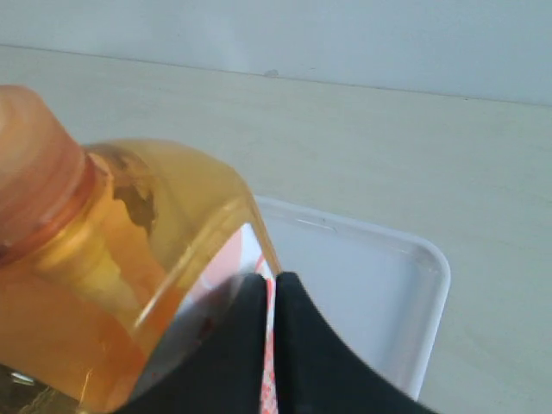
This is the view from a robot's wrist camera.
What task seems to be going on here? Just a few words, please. Possibly moving an amber bottle to or from a tray
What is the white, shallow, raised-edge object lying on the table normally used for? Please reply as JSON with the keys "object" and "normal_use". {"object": "white tray", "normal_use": "holding or carrying items"}
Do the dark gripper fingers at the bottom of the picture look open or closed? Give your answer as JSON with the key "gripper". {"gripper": "closed"}
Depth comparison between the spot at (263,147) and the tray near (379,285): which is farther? The spot at (263,147) lies farther out.
